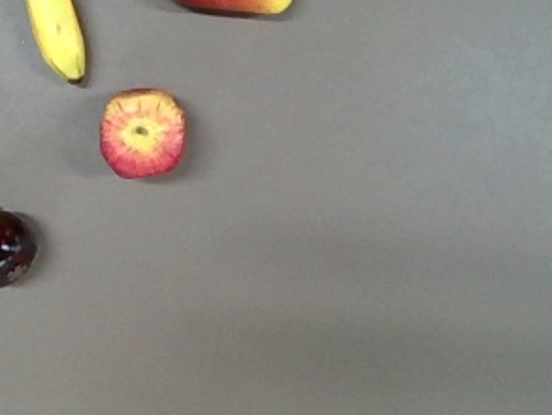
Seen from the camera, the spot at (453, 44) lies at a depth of 0.617 m.
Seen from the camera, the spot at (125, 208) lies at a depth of 0.591 m.
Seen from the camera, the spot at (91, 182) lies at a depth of 0.584 m.
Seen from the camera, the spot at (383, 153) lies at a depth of 0.619 m.
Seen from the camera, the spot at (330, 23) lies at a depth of 0.599 m.
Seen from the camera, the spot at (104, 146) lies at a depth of 0.524 m.
